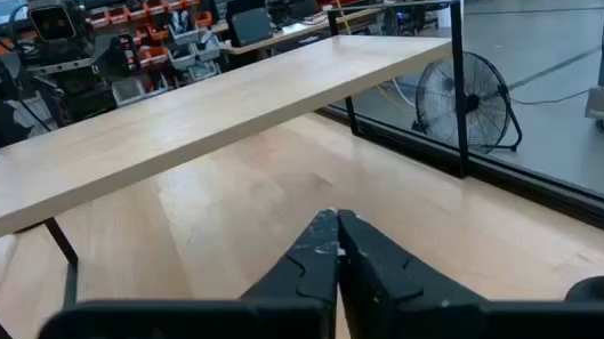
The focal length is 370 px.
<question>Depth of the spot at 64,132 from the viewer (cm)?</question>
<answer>Around 36.5 centimetres.</answer>
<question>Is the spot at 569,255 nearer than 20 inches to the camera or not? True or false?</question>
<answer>true</answer>
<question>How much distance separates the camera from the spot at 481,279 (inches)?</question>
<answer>Roughly 10.9 inches from the viewpoint.</answer>
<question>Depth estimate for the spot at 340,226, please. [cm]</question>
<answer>Close to 9.3 centimetres.</answer>
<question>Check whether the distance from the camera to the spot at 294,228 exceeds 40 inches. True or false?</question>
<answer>false</answer>
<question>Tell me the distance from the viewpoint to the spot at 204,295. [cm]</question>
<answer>About 32.9 centimetres from the camera.</answer>
